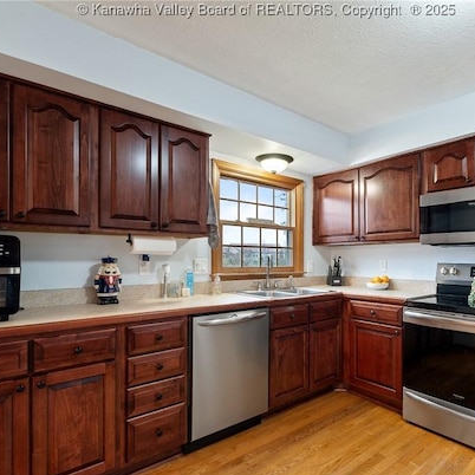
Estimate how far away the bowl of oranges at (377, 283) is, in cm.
328.5
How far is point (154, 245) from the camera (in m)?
2.40
